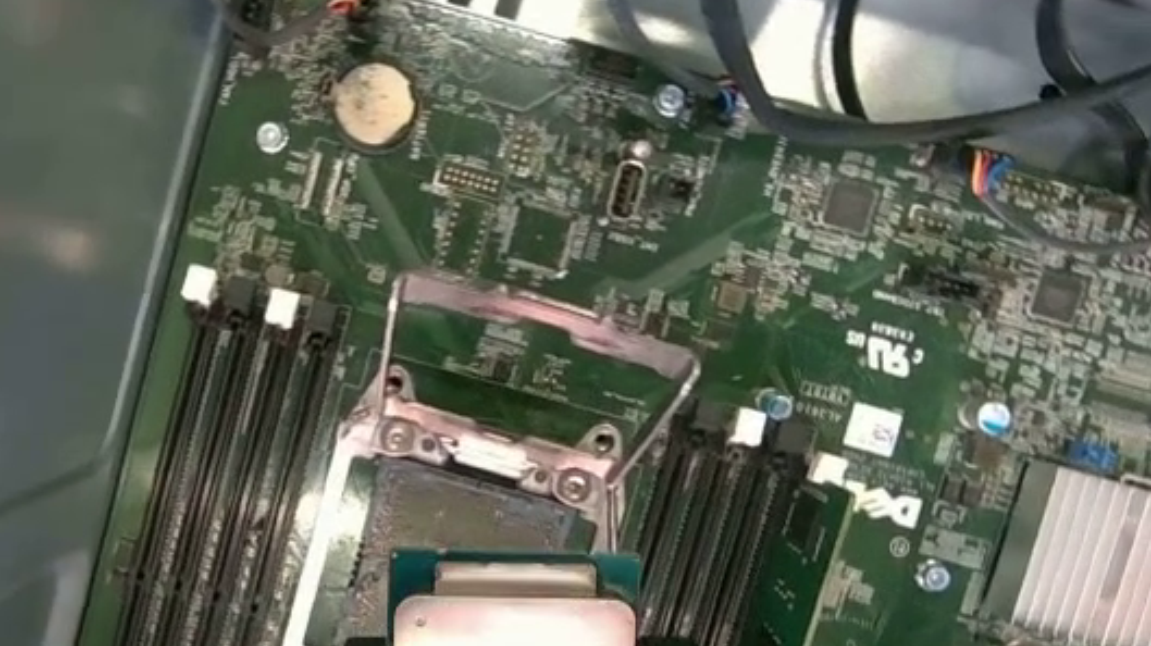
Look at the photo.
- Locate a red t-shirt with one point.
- I can't tell, because I don't see any red t-shirt.
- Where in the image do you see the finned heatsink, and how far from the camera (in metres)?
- [1088, 560], 0.214 meters
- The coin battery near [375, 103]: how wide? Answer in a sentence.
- From the image, the width of the coin battery near [375, 103] is estimated at 0.020 meters.
